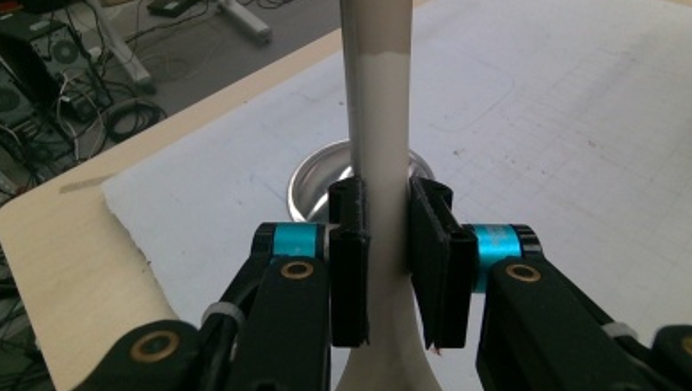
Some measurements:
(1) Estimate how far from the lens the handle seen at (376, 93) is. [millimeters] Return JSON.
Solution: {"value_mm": 94}
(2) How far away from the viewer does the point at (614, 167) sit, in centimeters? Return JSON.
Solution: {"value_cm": 38.5}
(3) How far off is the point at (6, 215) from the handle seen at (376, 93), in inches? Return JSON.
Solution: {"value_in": 19.7}
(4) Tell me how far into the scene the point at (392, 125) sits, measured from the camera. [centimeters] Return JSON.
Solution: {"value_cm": 9.4}
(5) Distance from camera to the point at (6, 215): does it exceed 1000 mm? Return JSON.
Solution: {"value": false}
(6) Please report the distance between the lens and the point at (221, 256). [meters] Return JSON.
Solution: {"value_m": 0.351}
